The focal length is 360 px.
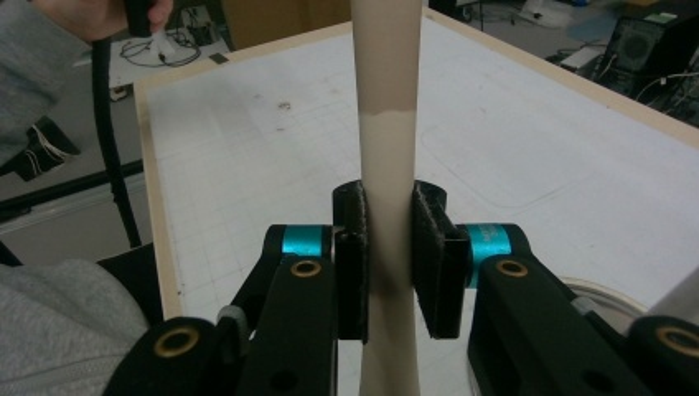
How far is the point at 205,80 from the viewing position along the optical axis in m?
0.55

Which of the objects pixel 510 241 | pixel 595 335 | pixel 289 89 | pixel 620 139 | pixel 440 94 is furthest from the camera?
pixel 289 89

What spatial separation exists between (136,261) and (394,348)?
1.238 feet

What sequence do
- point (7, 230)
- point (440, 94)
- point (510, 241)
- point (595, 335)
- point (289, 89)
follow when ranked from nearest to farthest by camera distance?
1. point (595, 335)
2. point (510, 241)
3. point (440, 94)
4. point (289, 89)
5. point (7, 230)

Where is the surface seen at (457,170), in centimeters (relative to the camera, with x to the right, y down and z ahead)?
(11.0, -2.7, 36.5)

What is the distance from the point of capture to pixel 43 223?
4.289 ft

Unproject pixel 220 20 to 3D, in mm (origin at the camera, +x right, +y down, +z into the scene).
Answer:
(-788, -1075, 2171)

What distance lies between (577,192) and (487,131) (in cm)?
11.8

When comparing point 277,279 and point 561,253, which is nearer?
point 277,279

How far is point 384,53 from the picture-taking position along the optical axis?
80mm

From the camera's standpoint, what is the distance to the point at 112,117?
1779mm

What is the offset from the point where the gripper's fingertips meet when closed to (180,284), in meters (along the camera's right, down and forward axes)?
(-0.147, 0.065, 0.180)

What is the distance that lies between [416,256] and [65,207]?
167.3cm

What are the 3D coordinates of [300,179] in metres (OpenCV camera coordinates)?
(-0.050, -0.019, 0.372)

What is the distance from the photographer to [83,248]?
1.21 metres

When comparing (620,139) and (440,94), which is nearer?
(620,139)

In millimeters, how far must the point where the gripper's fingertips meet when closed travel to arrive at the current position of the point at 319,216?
224

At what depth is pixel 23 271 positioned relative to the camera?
35.6 cm

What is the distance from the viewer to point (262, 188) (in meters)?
0.36

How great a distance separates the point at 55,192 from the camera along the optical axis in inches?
53.57

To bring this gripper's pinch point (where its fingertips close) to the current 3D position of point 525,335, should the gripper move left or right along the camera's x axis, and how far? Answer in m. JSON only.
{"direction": "right", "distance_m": 0.016}

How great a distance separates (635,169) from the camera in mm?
348

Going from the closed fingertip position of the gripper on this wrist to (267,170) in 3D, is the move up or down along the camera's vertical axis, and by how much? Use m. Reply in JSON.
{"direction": "up", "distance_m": 0.035}

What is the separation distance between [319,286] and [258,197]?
0.31 m

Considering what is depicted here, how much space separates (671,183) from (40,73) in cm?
61.1

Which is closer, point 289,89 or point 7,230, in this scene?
point 289,89

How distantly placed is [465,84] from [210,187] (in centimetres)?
35.3
